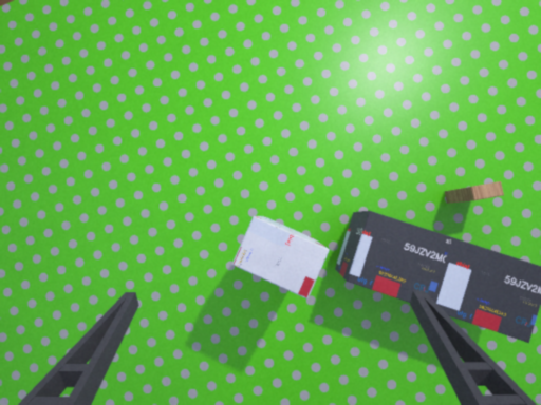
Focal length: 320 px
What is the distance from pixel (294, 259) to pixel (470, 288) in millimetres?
160
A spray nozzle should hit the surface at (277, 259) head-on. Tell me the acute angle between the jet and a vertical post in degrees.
0
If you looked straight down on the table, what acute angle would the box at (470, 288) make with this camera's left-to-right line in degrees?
18
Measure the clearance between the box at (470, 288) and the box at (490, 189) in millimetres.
39
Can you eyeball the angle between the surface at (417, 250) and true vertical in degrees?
90
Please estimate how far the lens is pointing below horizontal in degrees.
86
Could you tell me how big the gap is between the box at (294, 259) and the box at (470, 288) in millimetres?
31
